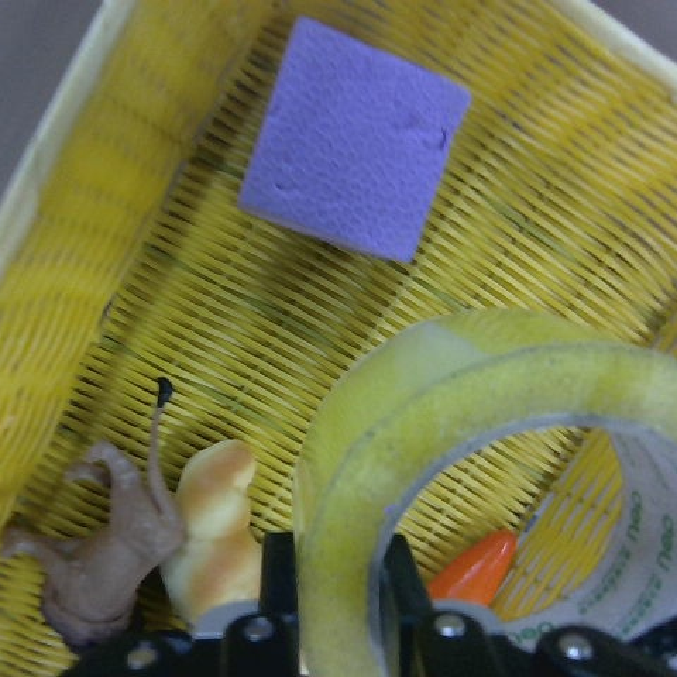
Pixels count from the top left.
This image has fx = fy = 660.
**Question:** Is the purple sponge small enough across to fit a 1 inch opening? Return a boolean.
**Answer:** false

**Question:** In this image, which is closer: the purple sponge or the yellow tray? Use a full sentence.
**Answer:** The purple sponge and the yellow tray differ in depth, and the closer of them is the purple sponge.

